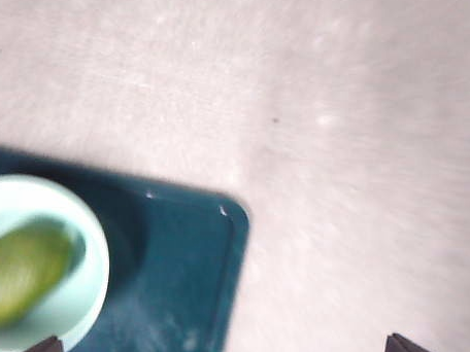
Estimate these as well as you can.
Would turning the camera right reduce the error in centring the avocado?
no
Pushing it toward the image centre, which direction does the avocado go: right or left?
right
